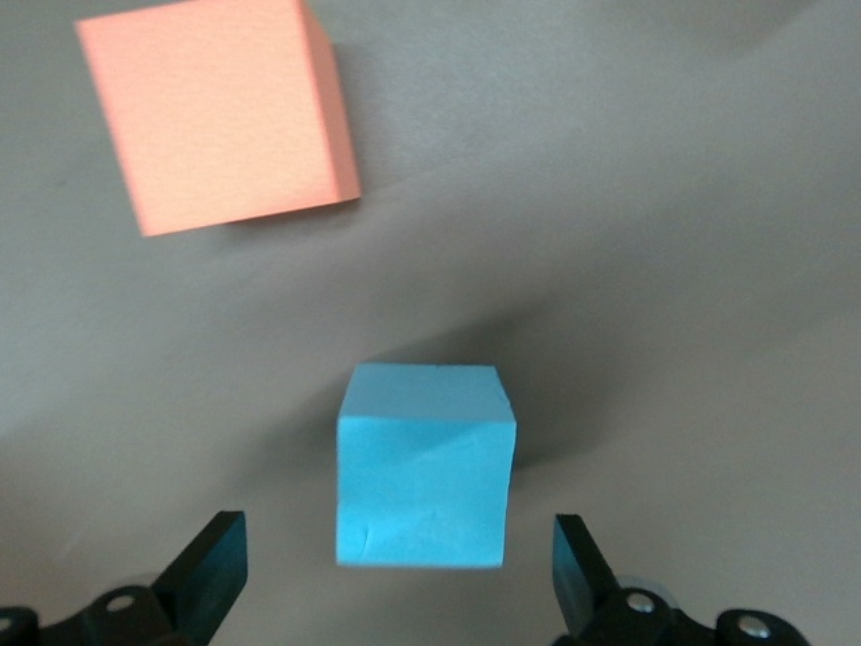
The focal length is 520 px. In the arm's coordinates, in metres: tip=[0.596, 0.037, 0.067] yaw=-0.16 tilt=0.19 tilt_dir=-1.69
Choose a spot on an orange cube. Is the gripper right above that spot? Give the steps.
Orange cube: pixel (215, 111)
Where the gripper would land: (404, 493)
Offset right in the picture ≈ -0.049 m
Offset up in the picture ≈ 0.125 m
Picture right, in the arm's axes = (cos(yaw), sin(yaw)) = (cos(-0.16), sin(-0.16)) = (0.987, -0.159)
Picture up, in the arm's axes = (-sin(yaw), cos(yaw)) = (0.159, 0.987)
Move = offset right × picture right + offset up × picture up = -0.049 × (0.987, -0.159) + 0.125 × (0.159, 0.987) = (-0.028, 0.131) m
Target = tip + move = (0.596, 0.037) + (-0.028, 0.131) = (0.568, 0.168) m
Distance to move = √((-0.028)² + 0.131²) = 0.134 m
Lined up (within 0.02 m)? 0.134 ≥ 0.02, so no
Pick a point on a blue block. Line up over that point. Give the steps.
Blue block: pixel (427, 464)
Where the gripper would land: (404, 493)
Offset right in the picture ≈ 0.008 m
Offset up in the picture ≈ 0.011 m
Picture right, in the arm's axes = (cos(yaw), sin(yaw)) = (cos(-0.16), sin(-0.16)) = (0.987, -0.159)
Picture up, in the arm's axes = (-sin(yaw), cos(yaw)) = (0.159, 0.987)
Move = offset right × picture right + offset up × picture up = 0.008 × (0.987, -0.159) + 0.011 × (0.159, 0.987) = (0.010, 0.010) m
Target = tip + move = (0.596, 0.037) + (0.010, 0.010) = (0.606, 0.047) m
Distance to move = √(0.010² + 0.010²) = 0.014 m
Already lined up (within 0.02 m)? 0.014 < 0.02, so yes
